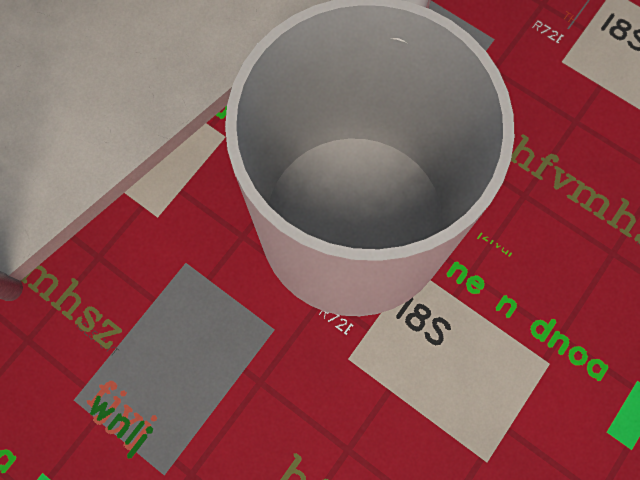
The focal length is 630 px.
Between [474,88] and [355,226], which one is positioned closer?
[474,88]

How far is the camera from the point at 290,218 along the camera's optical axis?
261mm

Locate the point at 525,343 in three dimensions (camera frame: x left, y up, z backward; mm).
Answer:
(-81, -41, -251)

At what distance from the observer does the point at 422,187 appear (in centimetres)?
26.4

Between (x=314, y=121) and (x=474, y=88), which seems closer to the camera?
(x=474, y=88)

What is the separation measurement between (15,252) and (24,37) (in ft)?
0.320

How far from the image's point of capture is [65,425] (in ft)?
0.800

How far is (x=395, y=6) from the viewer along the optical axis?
0.597ft

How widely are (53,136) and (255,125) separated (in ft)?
0.363

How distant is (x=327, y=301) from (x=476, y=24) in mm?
151

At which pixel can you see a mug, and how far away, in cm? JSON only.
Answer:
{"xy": [366, 148], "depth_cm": 26.9}

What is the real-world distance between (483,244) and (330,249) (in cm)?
11.8

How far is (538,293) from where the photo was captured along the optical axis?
0.256 metres

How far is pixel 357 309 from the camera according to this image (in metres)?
0.238

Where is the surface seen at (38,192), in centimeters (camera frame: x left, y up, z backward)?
(11.5, 1.9, -25.9)

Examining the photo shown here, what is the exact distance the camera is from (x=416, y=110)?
23.0 centimetres

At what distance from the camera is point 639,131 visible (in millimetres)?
274
